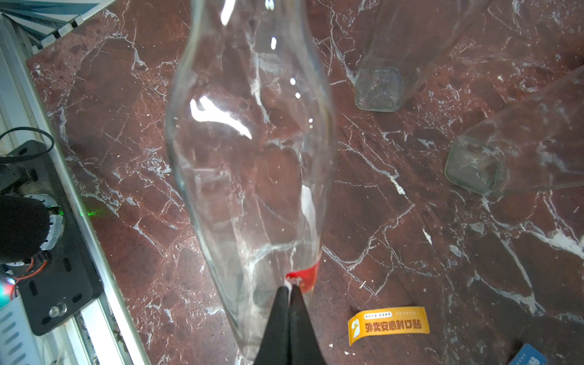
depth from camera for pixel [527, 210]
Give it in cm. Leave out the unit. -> 20.5
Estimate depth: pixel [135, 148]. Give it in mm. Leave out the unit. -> 250
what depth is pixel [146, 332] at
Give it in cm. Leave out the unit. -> 21.2
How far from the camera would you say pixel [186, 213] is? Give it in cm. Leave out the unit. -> 23.1
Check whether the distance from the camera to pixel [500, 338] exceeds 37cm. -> no
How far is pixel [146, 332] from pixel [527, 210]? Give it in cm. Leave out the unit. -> 40.4
